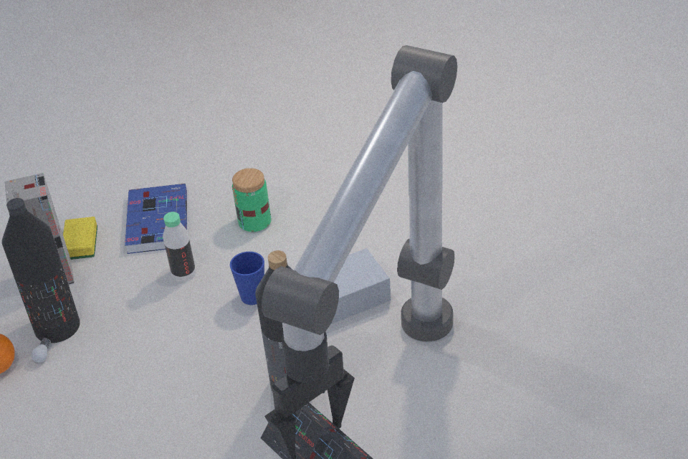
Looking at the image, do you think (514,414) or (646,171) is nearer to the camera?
(514,414)

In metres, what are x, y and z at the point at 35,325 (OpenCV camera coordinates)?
(-0.579, 0.181, 2.085)

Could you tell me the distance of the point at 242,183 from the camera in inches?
87.94

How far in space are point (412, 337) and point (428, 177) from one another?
0.369 metres

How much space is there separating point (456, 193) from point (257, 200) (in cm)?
42.8

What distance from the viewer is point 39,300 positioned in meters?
2.030

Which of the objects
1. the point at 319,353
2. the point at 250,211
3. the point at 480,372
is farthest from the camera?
the point at 250,211

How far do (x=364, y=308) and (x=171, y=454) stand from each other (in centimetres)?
46.1

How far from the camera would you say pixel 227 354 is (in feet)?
6.748

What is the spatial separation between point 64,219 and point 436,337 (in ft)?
2.836

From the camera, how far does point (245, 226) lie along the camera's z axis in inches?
90.32

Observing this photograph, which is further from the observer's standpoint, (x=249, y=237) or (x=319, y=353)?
(x=249, y=237)

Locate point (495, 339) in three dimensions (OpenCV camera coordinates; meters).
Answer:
(0.279, 0.202, 2.043)

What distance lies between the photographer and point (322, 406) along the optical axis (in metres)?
1.952

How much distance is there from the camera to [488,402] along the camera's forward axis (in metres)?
1.935

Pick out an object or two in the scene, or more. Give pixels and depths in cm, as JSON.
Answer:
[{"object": "cup", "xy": [247, 275], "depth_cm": 208.2}]

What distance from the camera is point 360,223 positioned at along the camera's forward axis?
1.559 m

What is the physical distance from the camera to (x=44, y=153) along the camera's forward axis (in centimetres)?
255.5
